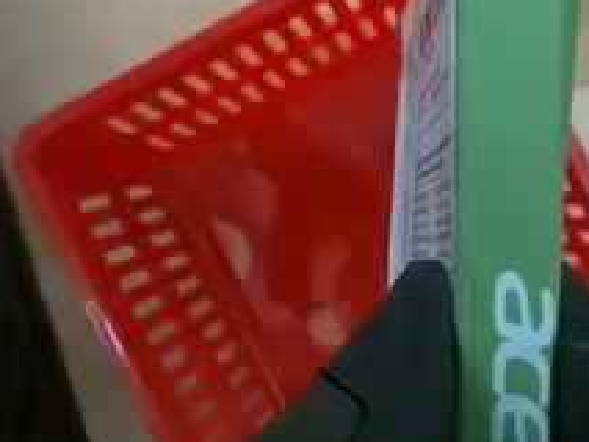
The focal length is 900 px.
the slim green box @ x=499, y=53 range from camera: 8.1 centimetres
depth to the spot at x=518, y=122: 8.2 centimetres
true distance the slim green box @ x=499, y=53 to the spot at x=84, y=360: 22.6 centimetres
the spot at x=493, y=252 z distance from camera: 8.3 centimetres
the spot at x=554, y=106 camera distance: 8.1 centimetres
the spot at x=70, y=42 depth from viewpoint: 28.4 centimetres
the spot at x=258, y=37 depth from viewpoint: 22.0 centimetres
